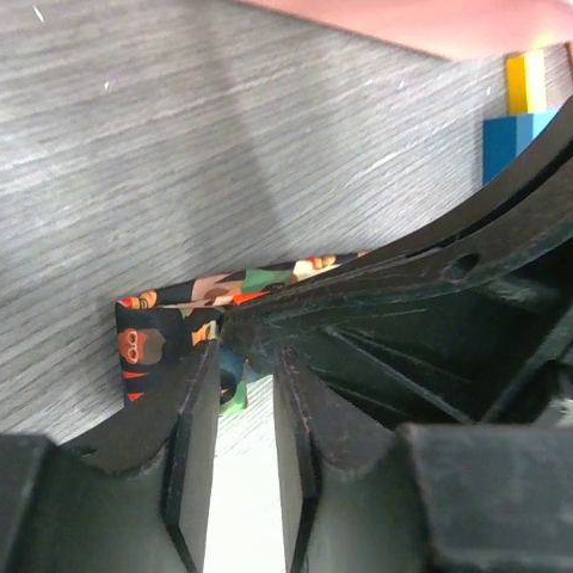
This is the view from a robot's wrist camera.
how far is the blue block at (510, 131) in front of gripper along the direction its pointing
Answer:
around 18 centimeters
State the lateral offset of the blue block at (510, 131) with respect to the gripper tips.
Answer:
right 15 centimeters
